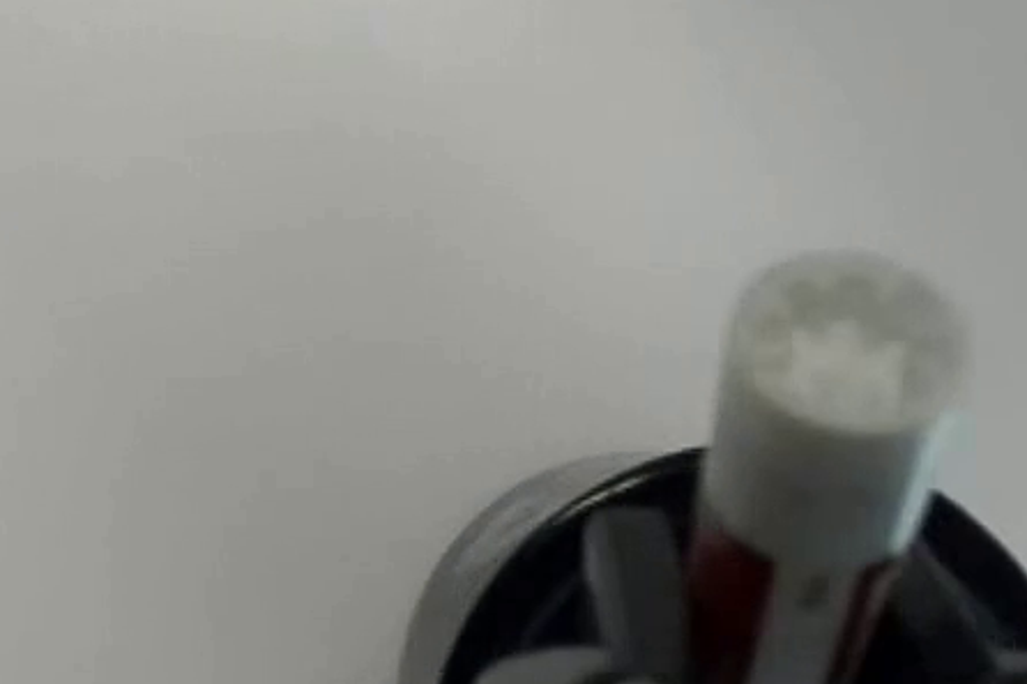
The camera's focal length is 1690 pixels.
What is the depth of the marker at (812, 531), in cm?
13.8
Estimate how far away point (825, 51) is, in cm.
34.1
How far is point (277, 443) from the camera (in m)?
0.329
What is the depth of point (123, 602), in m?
0.326
